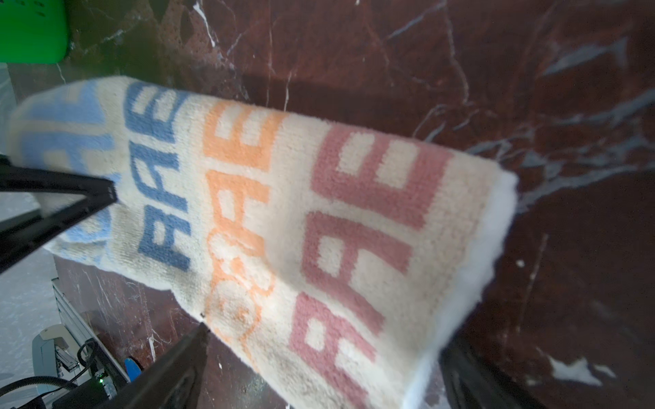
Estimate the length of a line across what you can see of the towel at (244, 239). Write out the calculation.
Real size ≈ 12.1 cm
Edge pixels: (221, 340), (275, 110)
Size in pixels = √((275 - 221)² + (340 - 110)²) = 236 px
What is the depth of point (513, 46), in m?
0.07
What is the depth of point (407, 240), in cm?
7.7
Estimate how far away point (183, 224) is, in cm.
14.1
